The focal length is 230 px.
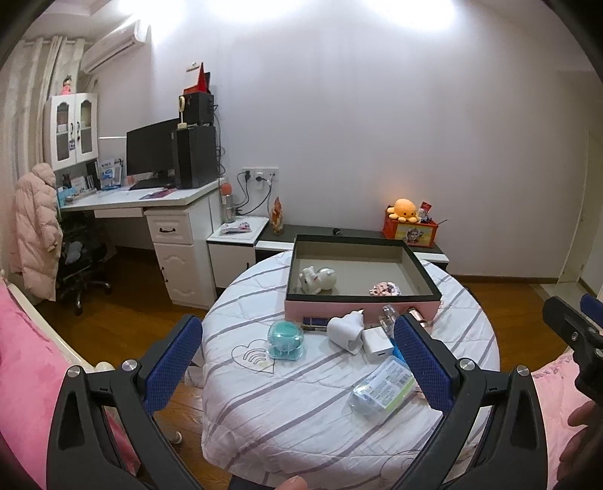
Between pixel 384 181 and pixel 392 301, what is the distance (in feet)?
4.083

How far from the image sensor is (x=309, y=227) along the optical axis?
154.2 cm

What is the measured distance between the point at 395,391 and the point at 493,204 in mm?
1885

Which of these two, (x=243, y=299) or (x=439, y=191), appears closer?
(x=243, y=299)

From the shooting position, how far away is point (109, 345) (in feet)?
3.232

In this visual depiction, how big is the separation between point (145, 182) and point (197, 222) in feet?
2.397

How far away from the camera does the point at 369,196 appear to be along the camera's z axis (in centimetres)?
146.2

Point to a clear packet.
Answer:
(383, 388)

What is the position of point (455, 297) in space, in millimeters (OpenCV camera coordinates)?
(358, 109, 421)

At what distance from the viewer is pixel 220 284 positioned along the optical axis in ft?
4.757

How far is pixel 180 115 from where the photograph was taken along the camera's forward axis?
1.070 metres

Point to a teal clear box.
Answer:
(285, 339)

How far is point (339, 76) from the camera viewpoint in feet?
3.732

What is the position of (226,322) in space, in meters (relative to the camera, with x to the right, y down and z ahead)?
(-0.118, 0.126, 0.370)

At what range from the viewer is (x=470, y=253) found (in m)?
1.521

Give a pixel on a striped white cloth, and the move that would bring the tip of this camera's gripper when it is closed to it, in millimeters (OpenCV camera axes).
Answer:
[302,407], offset (8, 162, 109)

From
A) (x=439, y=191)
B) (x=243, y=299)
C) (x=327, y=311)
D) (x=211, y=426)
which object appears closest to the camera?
(x=211, y=426)

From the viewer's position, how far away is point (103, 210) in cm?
111.1

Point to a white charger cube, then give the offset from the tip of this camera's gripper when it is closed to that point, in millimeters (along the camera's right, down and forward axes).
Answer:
(377, 343), offset (123, 108, 184)

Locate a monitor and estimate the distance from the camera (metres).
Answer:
[151, 155], 1.309 metres

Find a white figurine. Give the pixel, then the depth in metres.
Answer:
(319, 279), 0.430 metres

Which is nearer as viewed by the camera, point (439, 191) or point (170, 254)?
point (170, 254)

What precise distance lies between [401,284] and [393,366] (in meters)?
0.247
